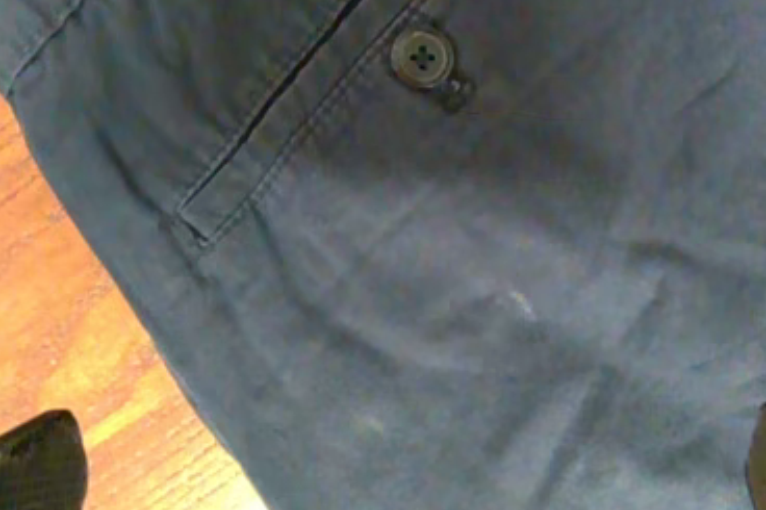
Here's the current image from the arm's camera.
will need to grip the button, how wide is it
Tell me briefly. 1.5 cm wide.
distance the navy garment at pixel (483, 292) and the button at pixel (423, 48)
Tell me briefly. 6.1 cm or so.
Please report the distance between the lens and the button. Tell me briefly. Roughly 16.5 cm from the viewpoint.
